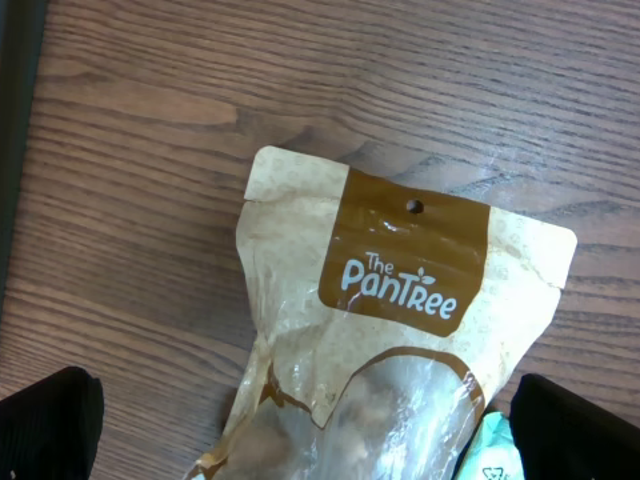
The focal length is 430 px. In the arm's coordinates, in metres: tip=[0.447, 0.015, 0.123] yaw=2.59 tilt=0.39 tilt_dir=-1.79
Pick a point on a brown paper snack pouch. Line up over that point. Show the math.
Brown paper snack pouch: at (404, 278)
Where the gripper would land: (328, 302)
Error right in the picture ≈ 0.032 m
Error up in the picture ≈ 0.010 m
Picture right, in the arm's axes = (cos(yaw), sin(yaw)) = (cos(2.59), sin(2.59)) = (-0.852, 0.524)
Picture up, in the arm's axes = (-sin(yaw), cos(yaw)) = (-0.524, -0.852)
Move = error right × picture right + error up × picture up = 0.032 × (-0.852, 0.524) + 0.010 × (-0.524, -0.852) = (-0.033, 0.008) m
Goal = tip + move = (0.447, 0.015) + (-0.033, 0.008) = (0.414, 0.023) m
Distance to move = √((-0.033)² + 0.008²) = 0.034 m
Already lined up (within 0.02 m)? 0.034 ≥ 0.02, so no
